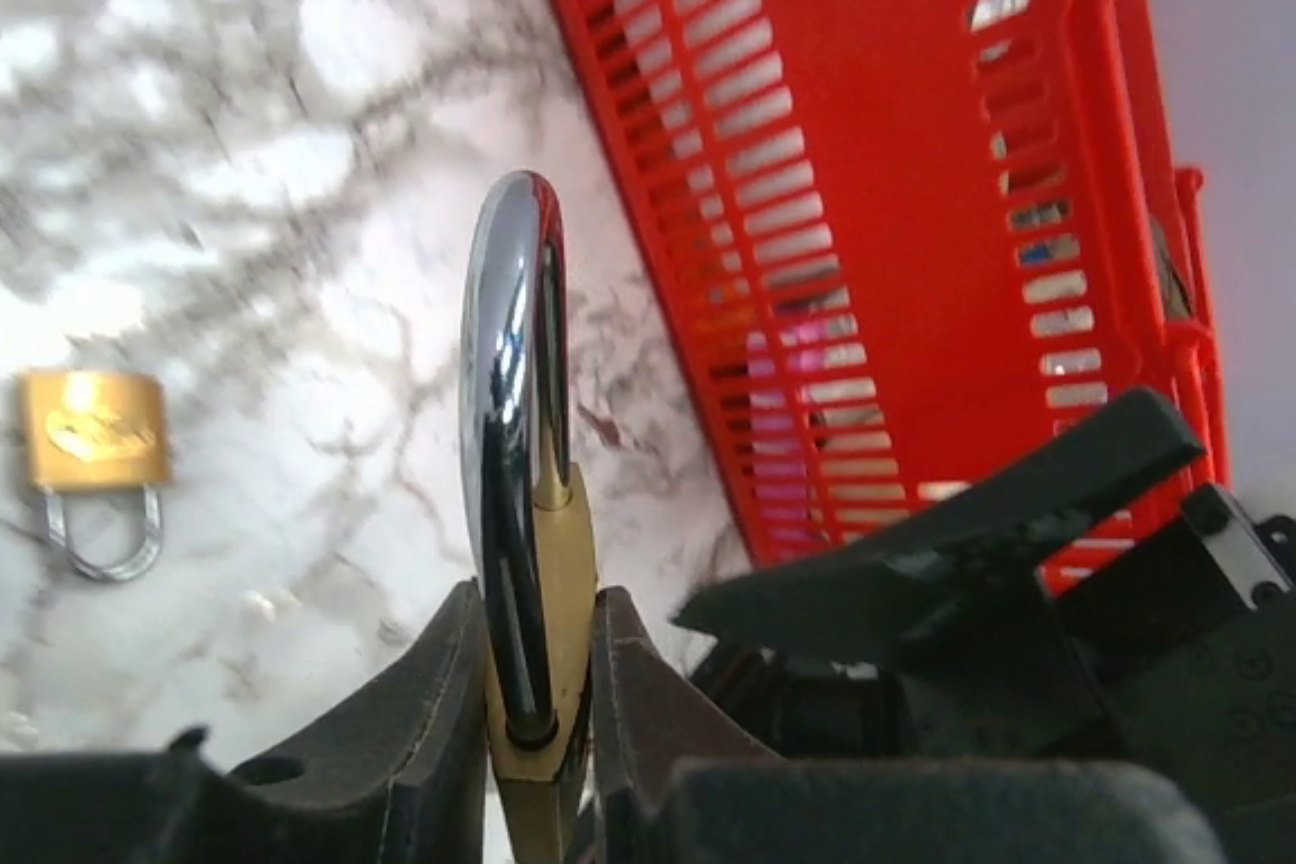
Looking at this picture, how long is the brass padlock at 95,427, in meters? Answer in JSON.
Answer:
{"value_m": 0.057}
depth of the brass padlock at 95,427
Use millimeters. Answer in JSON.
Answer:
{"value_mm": 237}
